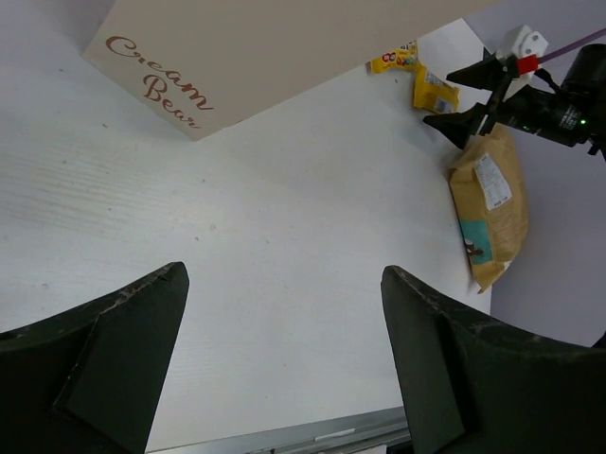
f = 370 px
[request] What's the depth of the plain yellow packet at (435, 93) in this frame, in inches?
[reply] About 23.0 in
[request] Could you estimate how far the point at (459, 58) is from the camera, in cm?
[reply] About 68.5 cm
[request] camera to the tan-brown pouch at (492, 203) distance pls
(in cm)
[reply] About 62.3 cm
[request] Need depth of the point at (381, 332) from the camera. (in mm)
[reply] About 524 mm
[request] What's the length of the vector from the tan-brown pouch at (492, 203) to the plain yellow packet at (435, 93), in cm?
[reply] About 20.9 cm
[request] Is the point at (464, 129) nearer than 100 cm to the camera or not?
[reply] Yes
